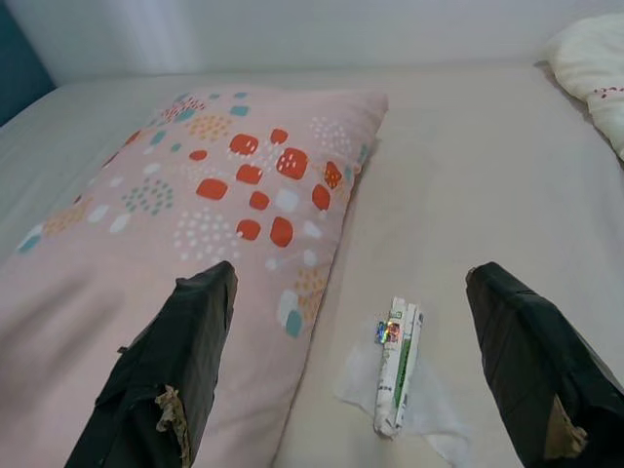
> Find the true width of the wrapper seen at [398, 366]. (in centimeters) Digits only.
3.1
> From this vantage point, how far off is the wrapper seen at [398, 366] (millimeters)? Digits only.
391
